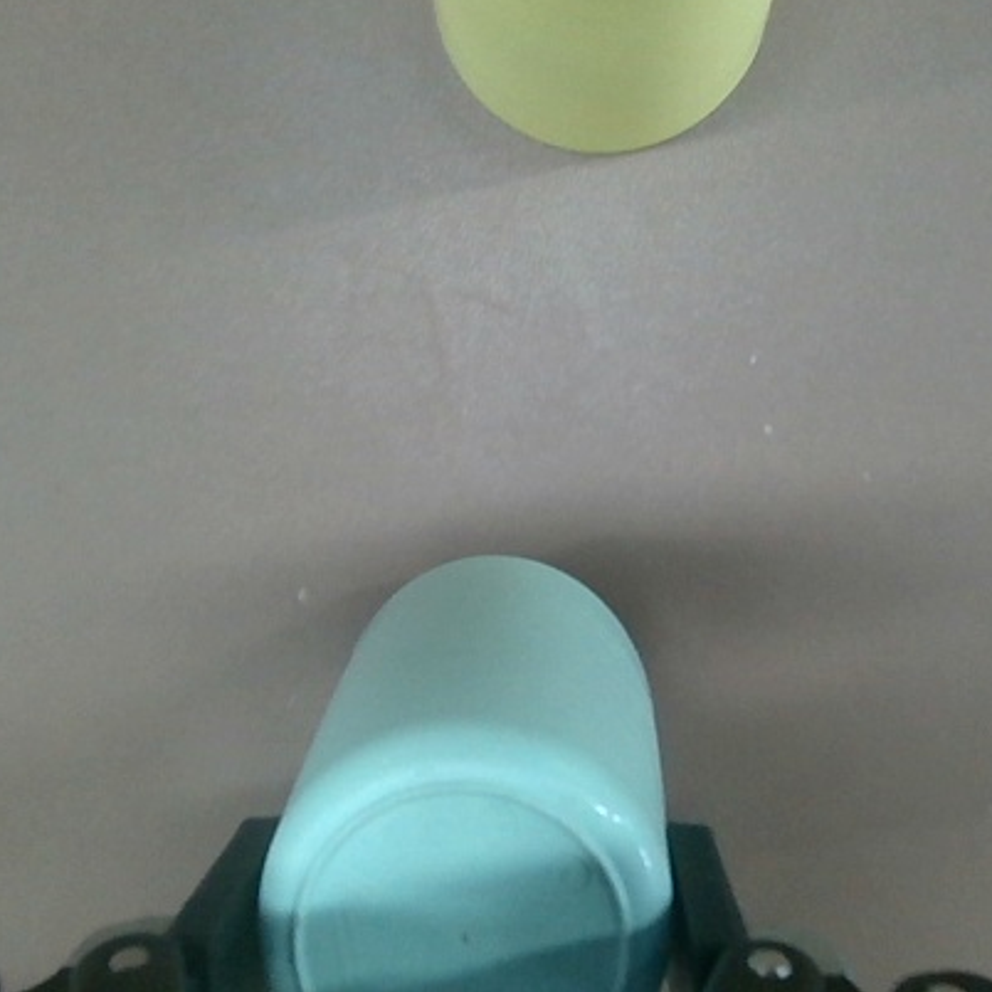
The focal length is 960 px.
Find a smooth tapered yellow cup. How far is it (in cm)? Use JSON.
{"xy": [598, 38], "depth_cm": 16.8}
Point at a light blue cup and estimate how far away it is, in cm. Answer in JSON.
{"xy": [467, 884], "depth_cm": 12.1}
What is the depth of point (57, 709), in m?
0.23
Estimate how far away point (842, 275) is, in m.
0.21
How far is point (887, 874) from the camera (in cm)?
22.9
